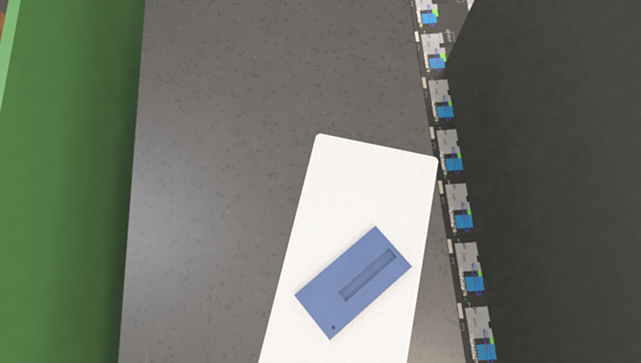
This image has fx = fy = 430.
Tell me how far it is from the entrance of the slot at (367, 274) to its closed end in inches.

0.3

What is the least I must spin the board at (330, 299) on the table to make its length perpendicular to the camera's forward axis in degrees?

40

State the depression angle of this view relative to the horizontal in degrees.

72

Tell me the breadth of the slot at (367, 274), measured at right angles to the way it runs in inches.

0.7

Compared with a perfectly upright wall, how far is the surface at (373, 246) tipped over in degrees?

90

